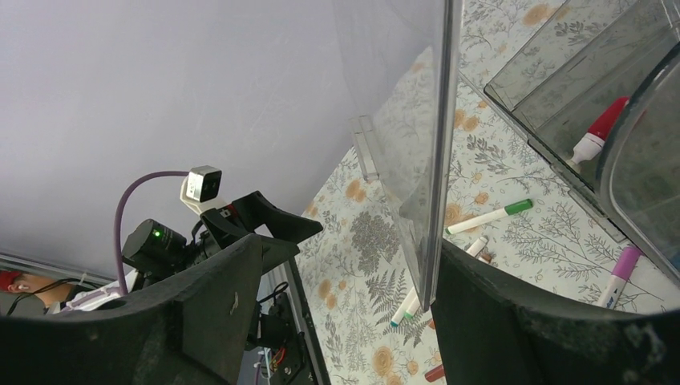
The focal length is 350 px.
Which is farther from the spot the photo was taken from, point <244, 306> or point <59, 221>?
point <59, 221>
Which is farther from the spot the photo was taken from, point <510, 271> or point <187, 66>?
point <187, 66>
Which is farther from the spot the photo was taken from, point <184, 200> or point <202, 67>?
point <202, 67>
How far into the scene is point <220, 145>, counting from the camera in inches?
31.5 inches
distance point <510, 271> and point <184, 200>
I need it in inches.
16.6 inches
